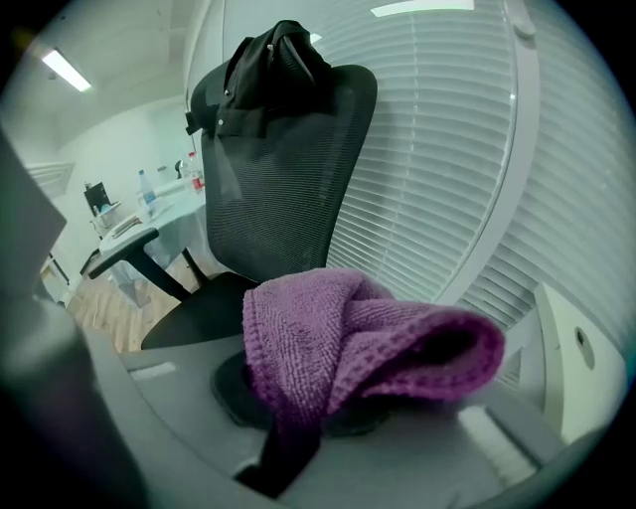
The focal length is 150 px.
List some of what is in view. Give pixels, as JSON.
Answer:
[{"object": "dark jacket", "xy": [269, 65]}, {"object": "mesh backrest", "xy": [279, 169]}]

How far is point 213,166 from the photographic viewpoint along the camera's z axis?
376 millimetres

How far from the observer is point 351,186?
0.34 m

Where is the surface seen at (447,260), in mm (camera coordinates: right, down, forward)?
(265, 23, 241)

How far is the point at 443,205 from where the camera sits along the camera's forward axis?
8.38 inches

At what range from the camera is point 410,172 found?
23.4cm

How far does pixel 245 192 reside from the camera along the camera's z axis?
1.134 feet

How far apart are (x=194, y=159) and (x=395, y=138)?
920mm

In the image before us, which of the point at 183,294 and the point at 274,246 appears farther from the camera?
the point at 183,294

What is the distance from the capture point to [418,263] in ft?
0.97

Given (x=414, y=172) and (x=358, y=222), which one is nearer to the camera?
(x=414, y=172)

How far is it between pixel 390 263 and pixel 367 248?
0.07 meters

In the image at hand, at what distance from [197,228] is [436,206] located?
2.519 ft

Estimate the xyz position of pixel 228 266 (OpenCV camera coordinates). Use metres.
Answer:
(-0.317, 0.065, 0.503)

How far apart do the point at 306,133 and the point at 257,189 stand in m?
0.17

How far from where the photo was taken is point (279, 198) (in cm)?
31.0

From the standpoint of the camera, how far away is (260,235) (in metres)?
0.37

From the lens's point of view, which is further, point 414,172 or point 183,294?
point 183,294
